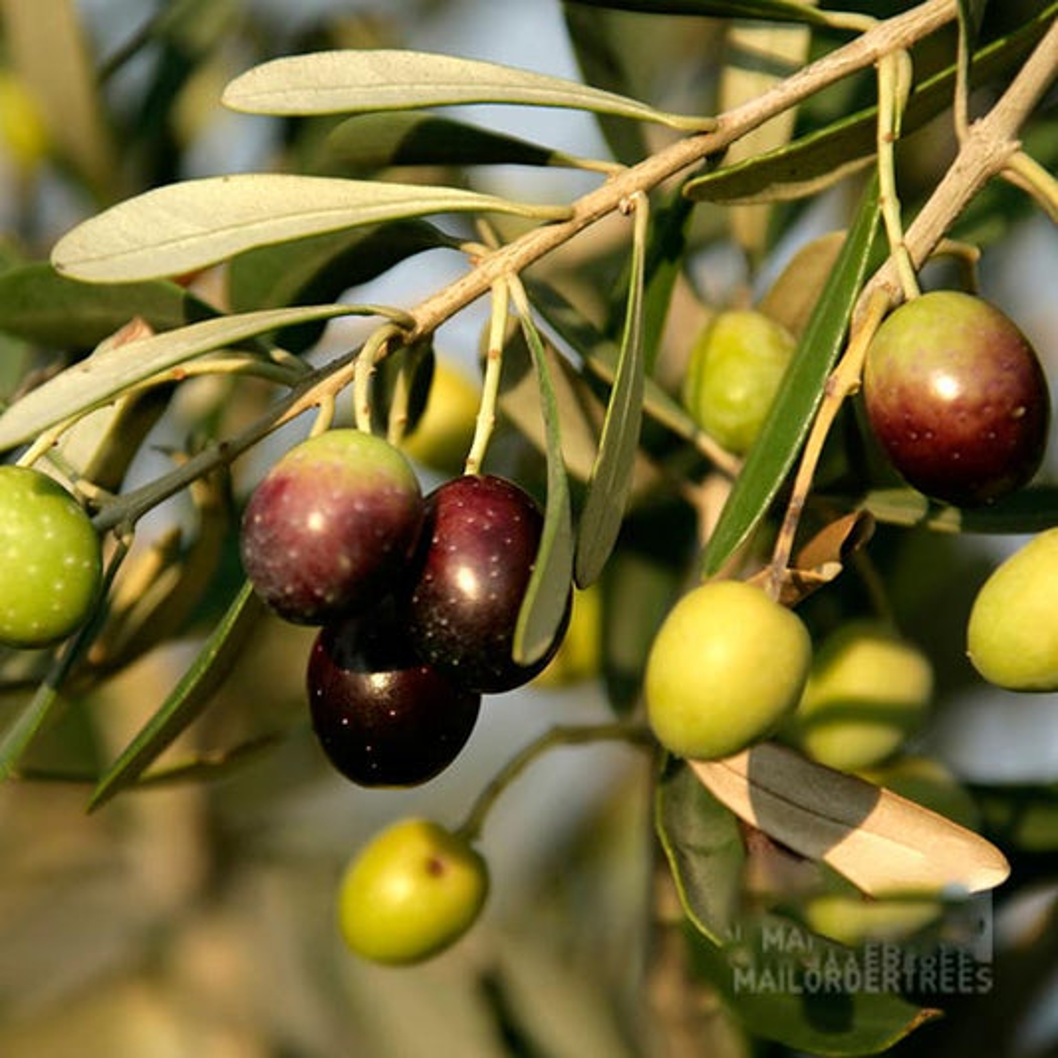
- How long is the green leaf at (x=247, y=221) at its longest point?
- Roughly 5.1 cm.
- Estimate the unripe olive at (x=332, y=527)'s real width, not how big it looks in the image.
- Roughly 1.9 cm.
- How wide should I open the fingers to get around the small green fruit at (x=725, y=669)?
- Roughly 1.5 cm.
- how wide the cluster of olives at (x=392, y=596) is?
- Roughly 3.4 cm.
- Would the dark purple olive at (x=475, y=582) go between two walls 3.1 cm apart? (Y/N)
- Y.
